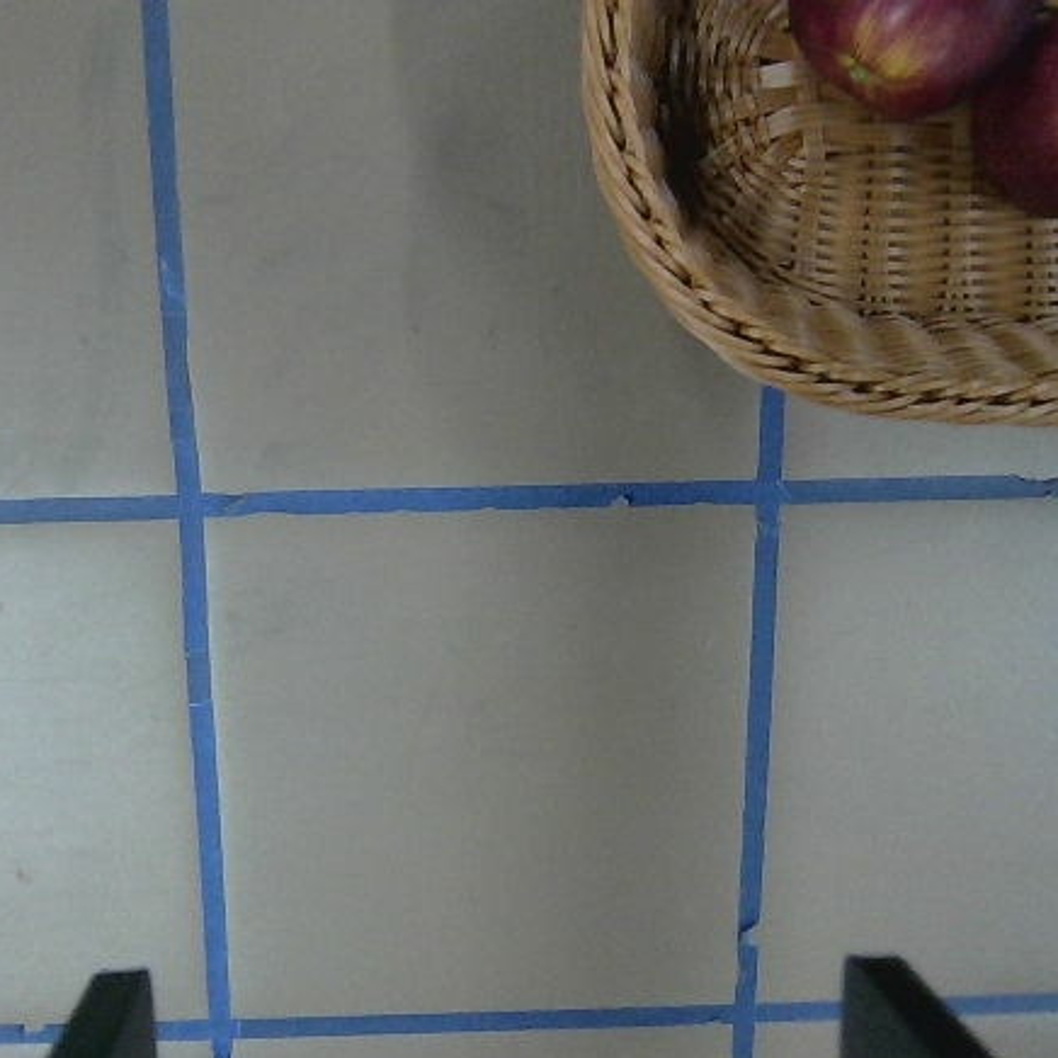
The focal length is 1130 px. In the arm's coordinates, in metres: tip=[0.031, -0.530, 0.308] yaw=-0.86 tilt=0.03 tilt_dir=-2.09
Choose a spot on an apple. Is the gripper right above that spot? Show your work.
Apple: at (906, 59)
Spot straight below the gripper: (430, 615)
Error right in the image ≈ 0.158 m
Error up in the image ≈ 0.195 m
Image right, in the arm's axes = (cos(yaw), sin(yaw)) = (cos(-0.86), sin(-0.86)) = (0.652, -0.758)
Image up, in the arm's axes = (-sin(yaw), cos(yaw)) = (0.758, 0.652)
Move = error right × image right + error up × image up = 0.158 × (0.652, -0.758) + 0.195 × (0.758, 0.652) = (0.251, 0.007) m
Target = tip + move = (0.031, -0.530) + (0.251, 0.007) = (0.282, -0.523) m
Length of the move = √(0.251² + 0.007²) = 0.251 m
Lined up (within 0.02 m)? 0.251 ≥ 0.02, so no
